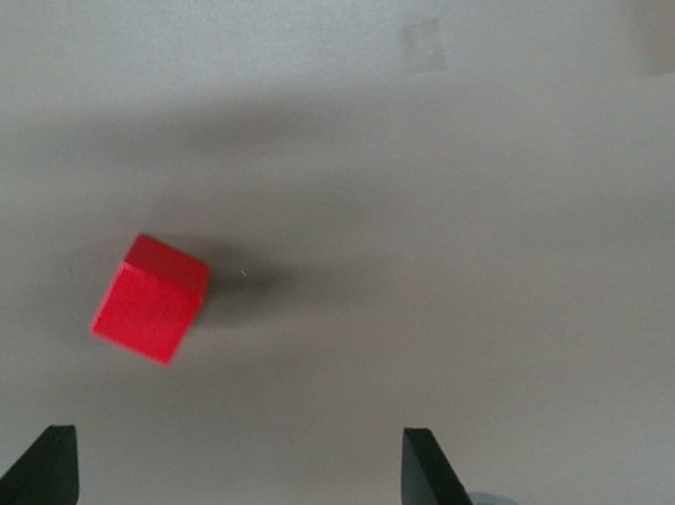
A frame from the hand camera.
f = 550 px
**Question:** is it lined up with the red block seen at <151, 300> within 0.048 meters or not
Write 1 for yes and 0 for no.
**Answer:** 0

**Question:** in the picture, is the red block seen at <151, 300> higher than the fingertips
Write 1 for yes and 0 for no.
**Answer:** 1

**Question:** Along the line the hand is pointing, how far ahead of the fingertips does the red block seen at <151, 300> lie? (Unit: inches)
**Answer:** 5.6

